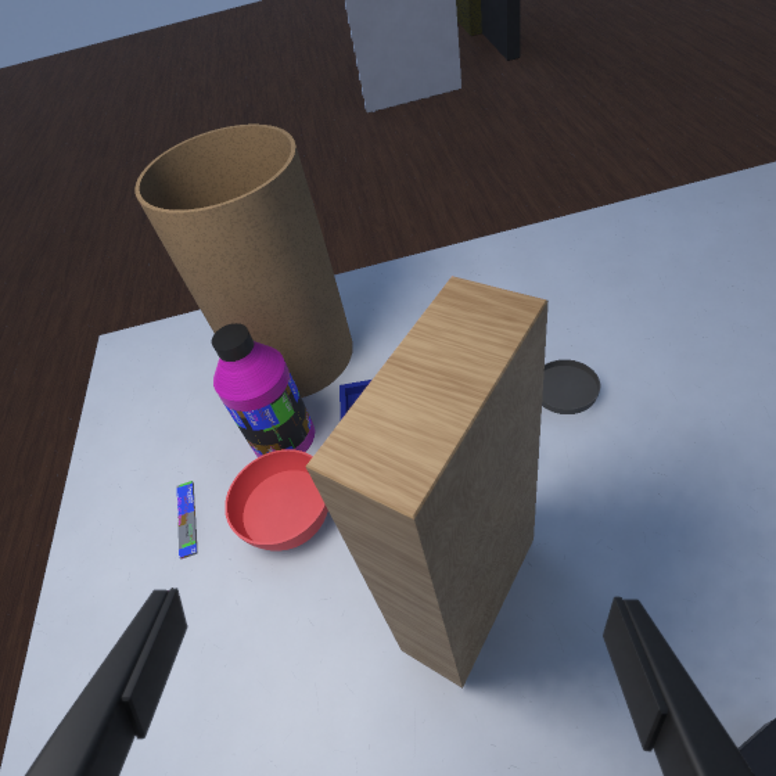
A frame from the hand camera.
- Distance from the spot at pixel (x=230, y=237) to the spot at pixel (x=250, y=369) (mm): 101
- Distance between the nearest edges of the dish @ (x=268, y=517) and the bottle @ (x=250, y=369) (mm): 5
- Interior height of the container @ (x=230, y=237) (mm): 220
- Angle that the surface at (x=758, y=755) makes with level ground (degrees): 0
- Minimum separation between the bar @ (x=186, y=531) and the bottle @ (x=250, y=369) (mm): 62
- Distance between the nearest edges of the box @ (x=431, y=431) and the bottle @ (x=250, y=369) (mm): 169
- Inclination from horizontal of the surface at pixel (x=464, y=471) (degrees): 90
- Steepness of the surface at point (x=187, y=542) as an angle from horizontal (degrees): 2
